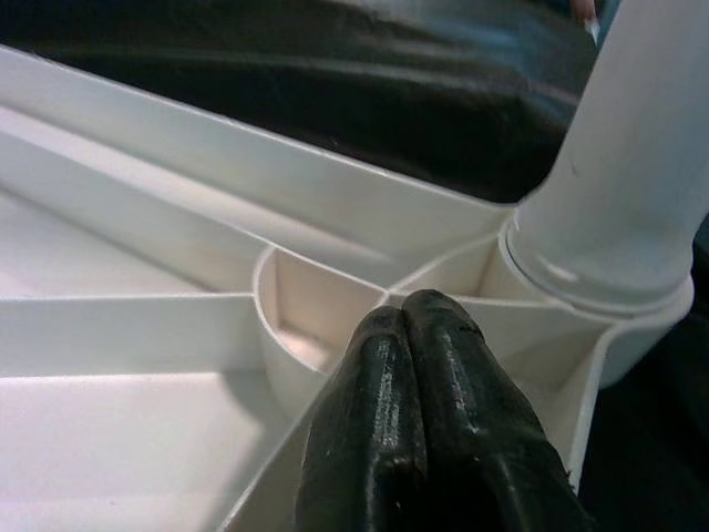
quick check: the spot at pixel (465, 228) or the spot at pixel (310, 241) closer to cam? the spot at pixel (465, 228)
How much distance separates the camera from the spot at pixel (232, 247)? 16.7 cm
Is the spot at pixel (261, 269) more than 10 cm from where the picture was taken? yes
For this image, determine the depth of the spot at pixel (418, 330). 7.6 cm
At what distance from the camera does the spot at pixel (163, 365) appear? 16.0 cm
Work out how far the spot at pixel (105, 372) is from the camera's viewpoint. 16.0 cm
